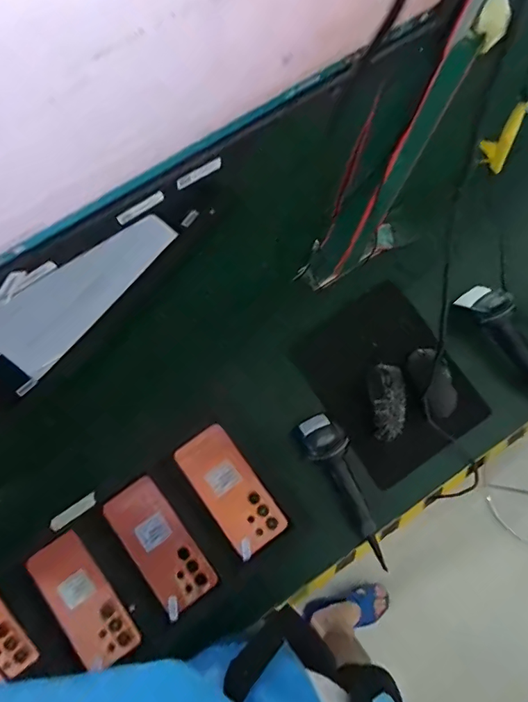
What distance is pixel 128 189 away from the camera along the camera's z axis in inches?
9.84

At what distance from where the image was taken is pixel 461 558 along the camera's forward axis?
135.4 cm

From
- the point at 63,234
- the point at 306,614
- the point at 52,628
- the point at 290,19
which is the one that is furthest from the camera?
the point at 306,614

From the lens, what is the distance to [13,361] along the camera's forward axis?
2.124 ft

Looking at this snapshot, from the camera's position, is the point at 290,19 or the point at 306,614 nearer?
the point at 290,19

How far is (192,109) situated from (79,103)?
0.060 metres

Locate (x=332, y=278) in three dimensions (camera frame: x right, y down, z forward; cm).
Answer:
(10.8, -11.4, 71.4)

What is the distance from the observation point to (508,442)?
1.387 meters

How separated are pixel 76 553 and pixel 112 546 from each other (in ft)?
0.150

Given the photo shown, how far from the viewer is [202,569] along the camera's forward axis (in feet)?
1.929

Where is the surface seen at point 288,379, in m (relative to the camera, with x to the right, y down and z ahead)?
(0.038, 0.043, 0.687)

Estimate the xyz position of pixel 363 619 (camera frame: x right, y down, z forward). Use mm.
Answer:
(269, 731, 1217)

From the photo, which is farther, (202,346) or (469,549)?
(469,549)

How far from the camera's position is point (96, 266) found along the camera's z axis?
2.125 feet

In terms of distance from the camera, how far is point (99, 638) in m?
0.565

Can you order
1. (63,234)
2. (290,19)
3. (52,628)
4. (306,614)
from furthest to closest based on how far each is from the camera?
(306,614)
(52,628)
(63,234)
(290,19)

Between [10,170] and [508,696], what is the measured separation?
1623mm

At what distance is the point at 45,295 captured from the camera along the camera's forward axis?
0.630 metres

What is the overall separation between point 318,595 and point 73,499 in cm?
89.7

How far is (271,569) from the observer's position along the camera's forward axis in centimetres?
59.1

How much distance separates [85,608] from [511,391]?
671 millimetres

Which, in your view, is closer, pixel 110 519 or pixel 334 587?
pixel 110 519

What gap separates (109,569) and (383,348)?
0.489 metres
